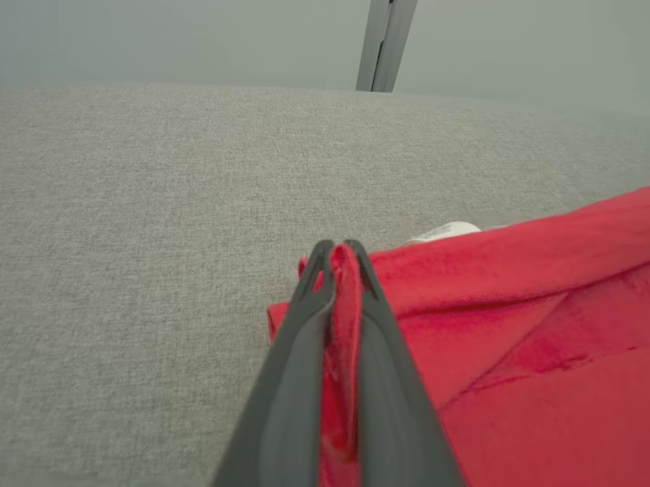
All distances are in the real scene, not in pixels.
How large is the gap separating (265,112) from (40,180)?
156mm

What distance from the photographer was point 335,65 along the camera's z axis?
0.571 meters

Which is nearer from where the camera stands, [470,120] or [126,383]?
[126,383]

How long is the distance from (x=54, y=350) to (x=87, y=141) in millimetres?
149

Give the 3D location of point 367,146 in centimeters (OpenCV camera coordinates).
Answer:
(3.2, -7.1, 23.9)

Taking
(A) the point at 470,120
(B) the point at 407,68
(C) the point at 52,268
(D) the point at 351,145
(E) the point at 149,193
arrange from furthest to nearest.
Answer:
(B) the point at 407,68 > (A) the point at 470,120 > (D) the point at 351,145 > (E) the point at 149,193 > (C) the point at 52,268

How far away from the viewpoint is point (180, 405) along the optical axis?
0.119 metres

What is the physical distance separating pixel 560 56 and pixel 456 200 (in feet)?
2.176

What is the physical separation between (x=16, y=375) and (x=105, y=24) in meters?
0.544

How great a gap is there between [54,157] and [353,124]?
0.674 ft

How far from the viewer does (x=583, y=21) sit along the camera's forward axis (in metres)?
0.578

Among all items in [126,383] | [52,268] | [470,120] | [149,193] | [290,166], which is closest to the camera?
[126,383]

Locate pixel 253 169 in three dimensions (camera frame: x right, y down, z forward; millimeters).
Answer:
(-44, -47, 206)

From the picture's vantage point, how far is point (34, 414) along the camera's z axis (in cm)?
11.1

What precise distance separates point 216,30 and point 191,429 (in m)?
0.560

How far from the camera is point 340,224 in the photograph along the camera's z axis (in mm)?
182

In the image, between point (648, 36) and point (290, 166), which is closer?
point (290, 166)

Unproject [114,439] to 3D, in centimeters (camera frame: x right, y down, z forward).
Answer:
(-7.1, 6.6, 11.0)

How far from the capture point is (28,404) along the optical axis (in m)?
0.113

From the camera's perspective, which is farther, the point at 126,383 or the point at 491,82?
the point at 491,82

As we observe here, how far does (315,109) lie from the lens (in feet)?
0.899

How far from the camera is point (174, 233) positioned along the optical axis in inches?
6.57

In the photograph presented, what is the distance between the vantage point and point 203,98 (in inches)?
10.72
